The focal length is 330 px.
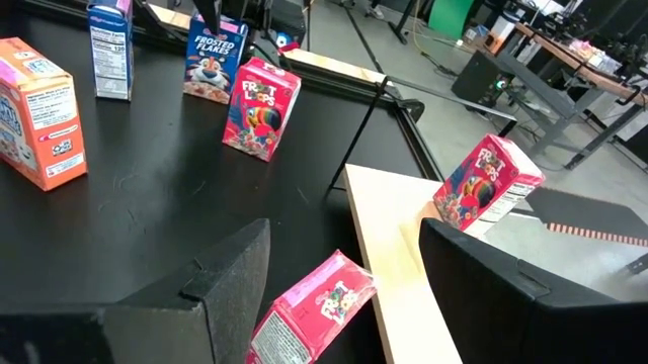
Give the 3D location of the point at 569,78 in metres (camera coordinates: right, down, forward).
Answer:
(2.391, -0.989, 3.156)

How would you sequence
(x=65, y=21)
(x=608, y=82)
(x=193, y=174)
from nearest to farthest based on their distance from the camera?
(x=193, y=174) → (x=65, y=21) → (x=608, y=82)

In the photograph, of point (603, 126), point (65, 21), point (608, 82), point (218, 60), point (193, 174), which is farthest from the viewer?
point (603, 126)

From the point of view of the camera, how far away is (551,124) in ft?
10.349

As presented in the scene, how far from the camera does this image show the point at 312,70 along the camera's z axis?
0.723 m

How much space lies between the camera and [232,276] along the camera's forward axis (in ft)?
0.236

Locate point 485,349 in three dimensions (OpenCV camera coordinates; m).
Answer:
(0.037, 0.038, 0.073)

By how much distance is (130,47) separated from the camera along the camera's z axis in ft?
1.403

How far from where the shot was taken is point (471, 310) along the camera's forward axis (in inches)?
3.08

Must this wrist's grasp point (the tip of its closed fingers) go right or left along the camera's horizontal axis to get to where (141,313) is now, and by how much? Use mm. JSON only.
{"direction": "left", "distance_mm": 34}

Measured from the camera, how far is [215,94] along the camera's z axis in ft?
1.732

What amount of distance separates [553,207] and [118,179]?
2921 millimetres

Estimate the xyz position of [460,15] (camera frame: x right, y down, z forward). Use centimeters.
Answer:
(192.1, -229.9, 456.1)

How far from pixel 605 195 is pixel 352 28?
3.202 meters

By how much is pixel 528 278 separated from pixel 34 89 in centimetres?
34.9

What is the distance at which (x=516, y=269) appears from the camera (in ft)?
0.232

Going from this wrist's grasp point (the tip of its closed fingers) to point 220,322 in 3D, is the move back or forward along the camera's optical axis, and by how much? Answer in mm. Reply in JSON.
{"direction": "back", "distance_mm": 43}

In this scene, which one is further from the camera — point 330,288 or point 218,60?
point 218,60

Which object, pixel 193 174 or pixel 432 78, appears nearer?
pixel 193 174

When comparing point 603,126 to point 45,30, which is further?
point 603,126

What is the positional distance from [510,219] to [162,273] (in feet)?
7.924

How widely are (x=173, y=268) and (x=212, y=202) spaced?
3.74 inches

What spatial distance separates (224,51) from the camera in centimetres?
48.2

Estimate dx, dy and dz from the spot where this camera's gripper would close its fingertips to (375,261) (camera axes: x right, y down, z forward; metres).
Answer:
(0.047, 0.069, 0.249)

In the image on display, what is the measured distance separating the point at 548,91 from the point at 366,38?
195.6 centimetres

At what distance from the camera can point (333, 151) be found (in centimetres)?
55.6

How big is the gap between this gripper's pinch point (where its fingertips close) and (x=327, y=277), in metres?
0.127
